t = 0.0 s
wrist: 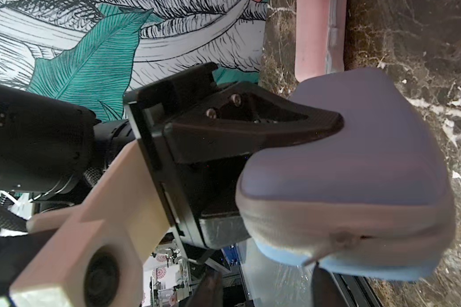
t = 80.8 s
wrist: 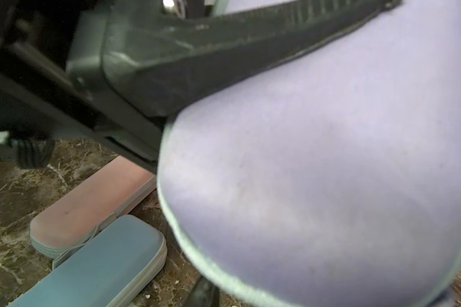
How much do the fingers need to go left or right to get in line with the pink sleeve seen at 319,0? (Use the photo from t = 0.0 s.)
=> 6.5 centimetres right.
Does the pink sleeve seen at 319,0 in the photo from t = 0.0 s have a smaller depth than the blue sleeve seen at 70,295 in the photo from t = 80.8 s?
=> No.
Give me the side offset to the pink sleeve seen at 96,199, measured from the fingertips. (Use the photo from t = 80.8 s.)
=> 20.4 centimetres left.
